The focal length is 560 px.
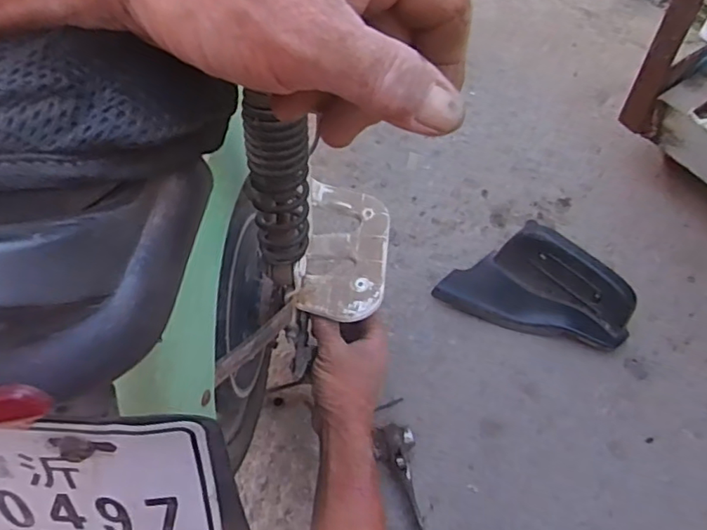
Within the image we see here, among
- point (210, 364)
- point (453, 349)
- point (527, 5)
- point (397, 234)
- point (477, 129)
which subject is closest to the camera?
point (210, 364)

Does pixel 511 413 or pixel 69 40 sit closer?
pixel 69 40

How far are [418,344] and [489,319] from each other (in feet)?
0.34

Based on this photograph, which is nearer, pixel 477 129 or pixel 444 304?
pixel 444 304

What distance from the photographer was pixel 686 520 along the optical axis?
67.1 centimetres

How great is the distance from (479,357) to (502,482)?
0.522 ft

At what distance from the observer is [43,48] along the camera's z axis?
0.17 m

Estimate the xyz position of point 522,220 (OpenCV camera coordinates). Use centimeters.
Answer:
(26.4, -6.9, 86.8)

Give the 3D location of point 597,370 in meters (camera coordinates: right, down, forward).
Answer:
(0.326, 0.141, 0.744)

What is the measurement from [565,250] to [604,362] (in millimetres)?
161

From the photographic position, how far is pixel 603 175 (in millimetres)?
899

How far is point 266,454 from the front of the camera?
0.71m

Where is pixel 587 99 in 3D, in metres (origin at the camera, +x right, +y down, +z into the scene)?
(0.426, -0.302, 1.007)

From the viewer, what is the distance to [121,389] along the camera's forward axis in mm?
361

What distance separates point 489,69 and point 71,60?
100.8cm

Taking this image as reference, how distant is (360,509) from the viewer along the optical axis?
0.46 metres

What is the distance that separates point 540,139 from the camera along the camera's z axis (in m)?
0.95

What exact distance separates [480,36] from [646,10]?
0.37m

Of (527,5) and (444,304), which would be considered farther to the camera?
(527,5)

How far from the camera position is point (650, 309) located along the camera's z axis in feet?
2.60

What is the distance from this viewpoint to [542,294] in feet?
2.58

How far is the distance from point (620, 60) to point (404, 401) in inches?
31.01

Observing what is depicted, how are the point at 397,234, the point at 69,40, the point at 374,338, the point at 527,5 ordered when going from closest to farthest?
the point at 69,40 → the point at 374,338 → the point at 397,234 → the point at 527,5
